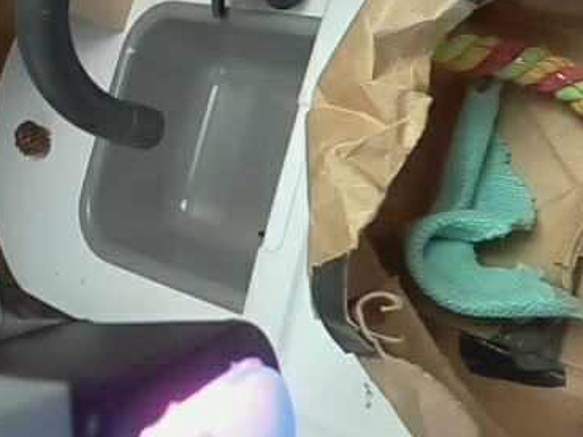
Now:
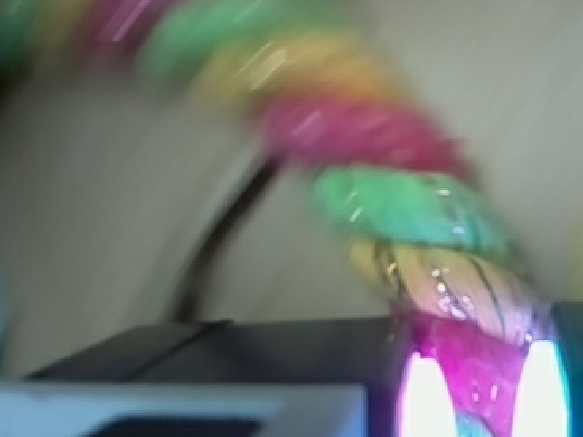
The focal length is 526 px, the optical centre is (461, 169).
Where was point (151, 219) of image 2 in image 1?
[542, 165]
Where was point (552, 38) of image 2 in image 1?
out of view
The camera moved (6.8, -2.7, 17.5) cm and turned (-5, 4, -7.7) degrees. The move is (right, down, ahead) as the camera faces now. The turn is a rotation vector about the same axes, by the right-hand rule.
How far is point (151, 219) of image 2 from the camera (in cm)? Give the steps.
In image 1: (542, 165)
Lens distortion: too large to triangulate
Estimated depth ≈ 7.5 cm
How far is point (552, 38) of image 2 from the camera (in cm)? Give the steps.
In image 1: out of view, so can't triangulate
Estimated depth ≈ 6.7 cm
